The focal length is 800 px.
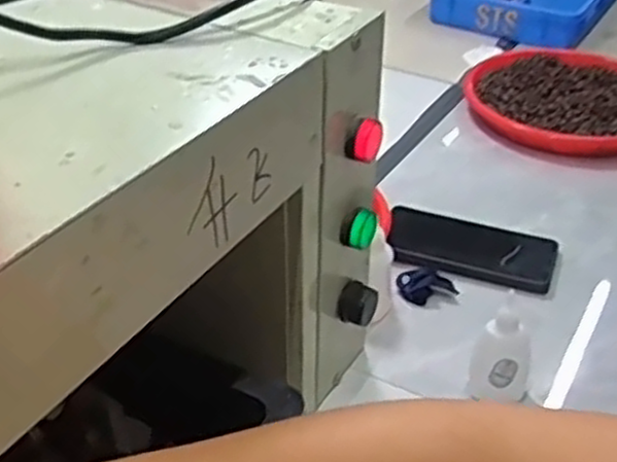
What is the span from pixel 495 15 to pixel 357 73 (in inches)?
31.08

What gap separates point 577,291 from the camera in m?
0.711

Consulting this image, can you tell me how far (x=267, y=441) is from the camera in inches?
13.38

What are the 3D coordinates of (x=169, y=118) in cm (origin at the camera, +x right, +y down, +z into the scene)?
(-6.3, -5.1, 36.6)

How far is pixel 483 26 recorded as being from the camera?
122.1cm

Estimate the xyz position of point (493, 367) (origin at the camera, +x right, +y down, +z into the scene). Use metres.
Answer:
(0.136, 0.101, 0.583)

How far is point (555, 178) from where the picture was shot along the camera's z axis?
88.8 centimetres

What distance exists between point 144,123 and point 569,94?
76.7 centimetres

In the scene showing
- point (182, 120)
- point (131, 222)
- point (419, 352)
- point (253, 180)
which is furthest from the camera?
point (419, 352)

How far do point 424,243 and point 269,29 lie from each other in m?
0.352

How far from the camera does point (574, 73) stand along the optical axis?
1048 mm

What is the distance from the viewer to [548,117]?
0.963m

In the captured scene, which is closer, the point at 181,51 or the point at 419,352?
the point at 181,51

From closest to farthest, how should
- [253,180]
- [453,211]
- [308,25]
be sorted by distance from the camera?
[253,180] < [308,25] < [453,211]

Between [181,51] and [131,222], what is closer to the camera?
[131,222]

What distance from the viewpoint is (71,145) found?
1.126 feet

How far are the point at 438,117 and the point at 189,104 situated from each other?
0.763m

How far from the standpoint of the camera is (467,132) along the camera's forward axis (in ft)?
3.147

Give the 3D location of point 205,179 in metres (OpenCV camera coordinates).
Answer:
(-0.047, -0.023, 0.369)

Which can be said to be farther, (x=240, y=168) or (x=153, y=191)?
(x=240, y=168)

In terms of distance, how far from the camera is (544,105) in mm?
990

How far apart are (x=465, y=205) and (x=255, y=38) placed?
457 millimetres

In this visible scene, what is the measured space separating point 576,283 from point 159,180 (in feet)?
1.612
